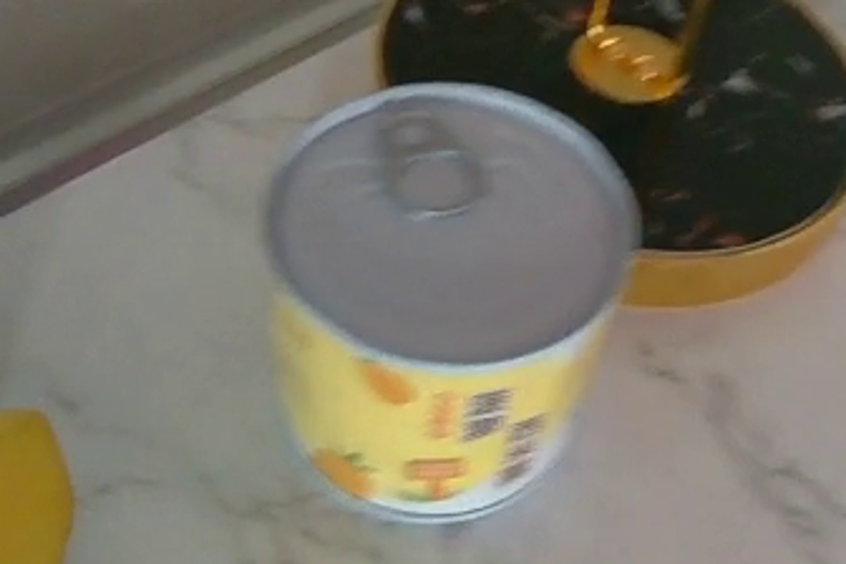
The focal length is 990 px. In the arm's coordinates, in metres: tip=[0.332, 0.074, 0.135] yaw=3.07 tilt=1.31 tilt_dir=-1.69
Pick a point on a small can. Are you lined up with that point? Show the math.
Small can: pixel (449, 298)
Where the gripper would land if it went straight down: below the picture
Error right in the picture: about -0.011 m
Error up in the picture: about 0.063 m
Picture right, in the arm's axes = (cos(yaw), sin(yaw)) = (cos(3.07), sin(3.07)) = (-0.997, 0.072)
Picture up, in the arm's axes = (-sin(yaw), cos(yaw)) = (-0.072, -0.997)
Move = error right * picture right + error up * picture up = -0.011 * (-0.997, 0.072) + 0.063 * (-0.072, -0.997) = (0.006, -0.064) m
New position = tip + move = (0.332, 0.074) + (0.006, -0.064) = (0.338, 0.010) m
Distance to move = sqrt(0.006^2 + (-0.064)^2) = 0.064 m
Lined up (within 0.02 m)? 0.064 >= 0.02, so no
